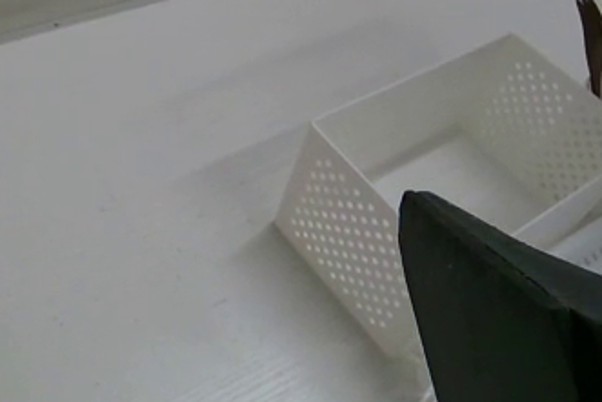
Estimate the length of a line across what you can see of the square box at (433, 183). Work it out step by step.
Actual size ~ 22.3 cm
Endpoints: (323, 282), (561, 70)
Size in the image = sqrt((561 - 323)**2 + (282 - 70)**2) = 319 px
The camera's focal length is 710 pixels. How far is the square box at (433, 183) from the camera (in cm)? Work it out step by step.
Distance = focal length * actual size / size in the image = 710 * 22.3 / 319 = 49.6 cm
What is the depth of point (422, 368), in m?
0.428
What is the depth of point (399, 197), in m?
0.513
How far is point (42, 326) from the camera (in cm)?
41.1
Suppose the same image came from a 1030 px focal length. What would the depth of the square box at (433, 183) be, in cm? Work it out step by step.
Distance = focal length * actual size / size in the image = 1030 * 22.3 / 319 = 72.0 cm
